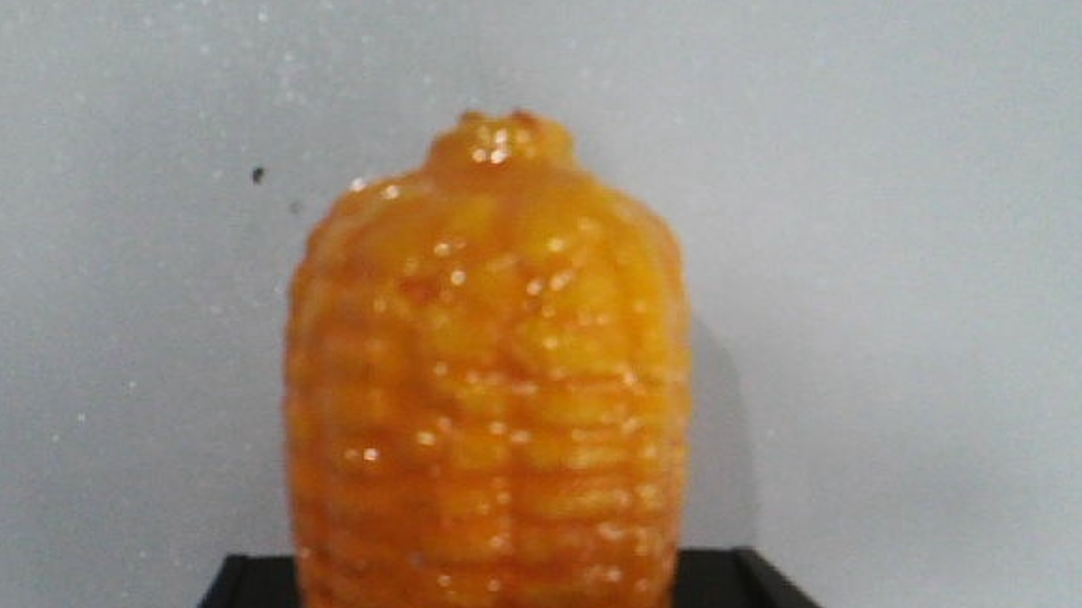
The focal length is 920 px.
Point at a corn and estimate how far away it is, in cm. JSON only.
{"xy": [488, 348], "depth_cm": 7.8}
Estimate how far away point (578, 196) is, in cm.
8.3
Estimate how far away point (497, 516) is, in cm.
8.1
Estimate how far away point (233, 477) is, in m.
0.133
